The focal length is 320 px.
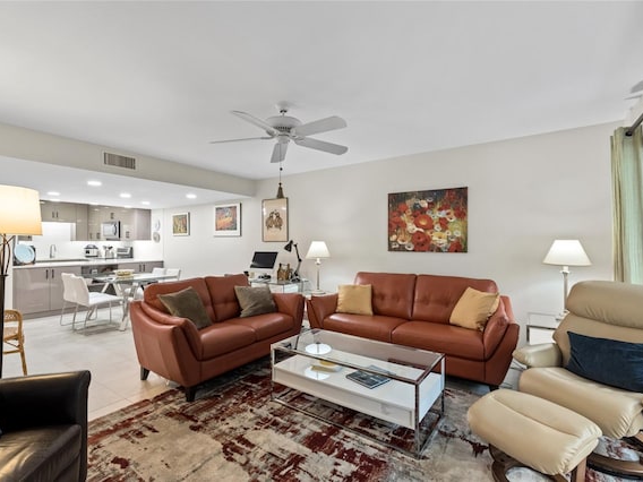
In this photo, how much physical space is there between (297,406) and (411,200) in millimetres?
2948

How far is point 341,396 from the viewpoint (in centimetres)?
230

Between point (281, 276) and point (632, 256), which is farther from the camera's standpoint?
point (281, 276)

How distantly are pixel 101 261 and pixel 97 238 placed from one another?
758 millimetres

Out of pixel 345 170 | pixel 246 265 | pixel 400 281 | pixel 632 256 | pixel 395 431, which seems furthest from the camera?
pixel 246 265

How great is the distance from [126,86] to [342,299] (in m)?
2.93

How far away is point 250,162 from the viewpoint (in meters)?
4.70

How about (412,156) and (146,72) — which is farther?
(412,156)

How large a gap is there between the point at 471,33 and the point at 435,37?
20cm

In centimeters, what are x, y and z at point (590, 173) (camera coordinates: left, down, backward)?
(-277, -69, -326)

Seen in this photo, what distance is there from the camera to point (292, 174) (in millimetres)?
5547

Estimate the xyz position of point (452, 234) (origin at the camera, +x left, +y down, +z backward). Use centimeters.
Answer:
(-167, -8, -404)

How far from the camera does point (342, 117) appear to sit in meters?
3.03

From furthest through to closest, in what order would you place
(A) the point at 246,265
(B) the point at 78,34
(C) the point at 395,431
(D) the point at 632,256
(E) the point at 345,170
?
(A) the point at 246,265 > (E) the point at 345,170 > (D) the point at 632,256 > (C) the point at 395,431 > (B) the point at 78,34

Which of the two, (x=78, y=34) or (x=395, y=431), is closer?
(x=78, y=34)

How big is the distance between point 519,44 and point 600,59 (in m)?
0.65

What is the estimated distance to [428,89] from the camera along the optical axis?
2.49 meters

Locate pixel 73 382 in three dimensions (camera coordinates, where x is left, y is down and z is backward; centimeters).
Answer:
(121, 69, -157)

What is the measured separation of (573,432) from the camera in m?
1.54

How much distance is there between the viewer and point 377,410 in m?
2.13

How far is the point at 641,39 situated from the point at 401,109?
1535 millimetres

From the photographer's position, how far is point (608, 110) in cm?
288

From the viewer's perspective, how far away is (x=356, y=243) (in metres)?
4.86
